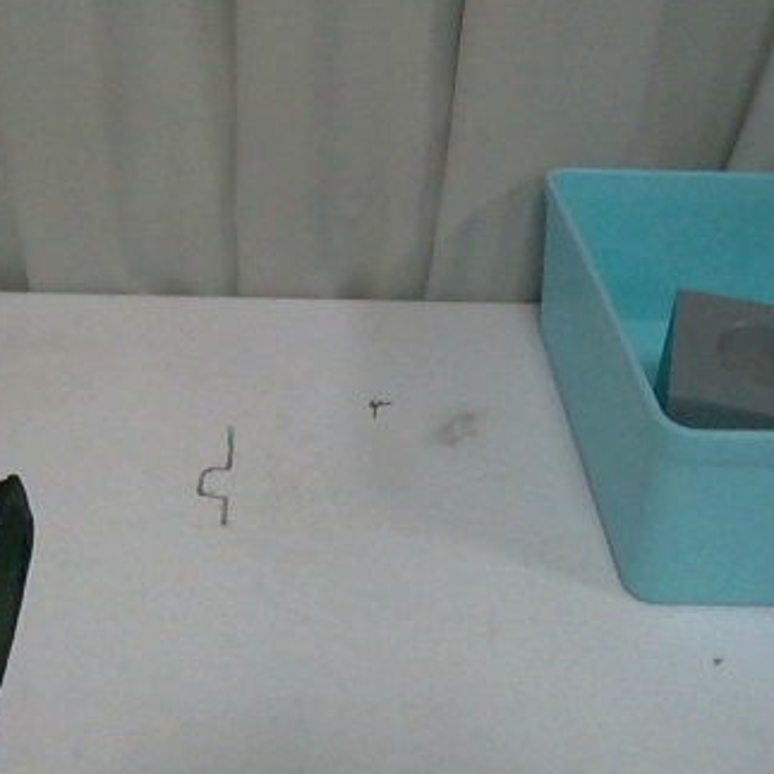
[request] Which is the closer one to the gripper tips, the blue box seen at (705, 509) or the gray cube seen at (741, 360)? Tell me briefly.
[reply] The answer is the blue box.
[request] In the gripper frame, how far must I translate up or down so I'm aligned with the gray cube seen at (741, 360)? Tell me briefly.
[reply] Move the gripper 175 mm down.
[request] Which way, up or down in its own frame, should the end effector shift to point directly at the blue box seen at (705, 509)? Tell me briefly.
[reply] Move the gripper down.
